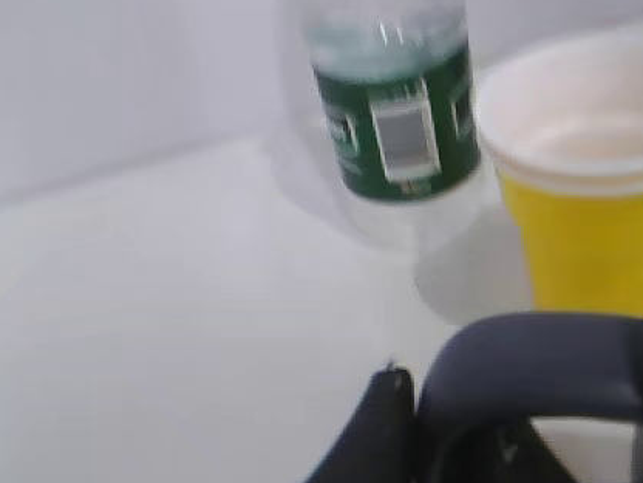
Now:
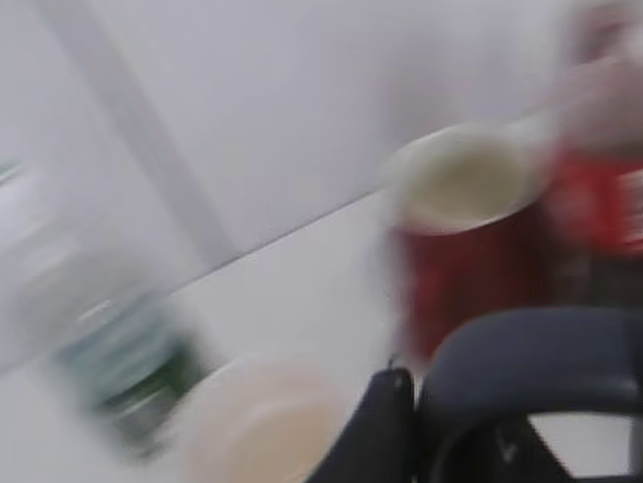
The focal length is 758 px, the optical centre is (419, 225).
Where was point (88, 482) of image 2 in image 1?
[300, 244]
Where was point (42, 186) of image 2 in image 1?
out of view
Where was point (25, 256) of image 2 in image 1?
out of view
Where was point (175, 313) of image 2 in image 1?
[461, 12]
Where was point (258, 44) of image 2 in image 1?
out of view
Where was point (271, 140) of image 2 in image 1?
out of view
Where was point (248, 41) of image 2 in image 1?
out of view
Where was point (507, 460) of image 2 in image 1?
on the gripper
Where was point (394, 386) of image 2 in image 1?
on the gripper
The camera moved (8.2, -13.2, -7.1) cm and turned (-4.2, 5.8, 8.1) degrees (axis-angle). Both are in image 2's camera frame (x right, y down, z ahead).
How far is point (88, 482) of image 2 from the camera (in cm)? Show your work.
In image 1: (300, 244)
Lens distortion: small
Corrected for the turn = (300, 244) rotated by (4.2, -5.8, -8.1) degrees = (220, 211)
Shift in y = 211 − 482 = -271 px
Pixels from centre = 211 − 225 = -14 px
Depth = (focal length × move down − pixels from centre × move ahead) / shift = (758 × (-13.2) − (-14) × (-7.1)) / (-271) = (-10005.6 − 99.4) / (-271) = -10105 / (-271) = 37.3 cm
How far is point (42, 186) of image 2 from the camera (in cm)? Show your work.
In image 1: out of view, so can't triangulate
Depth ≈ 27.9 cm
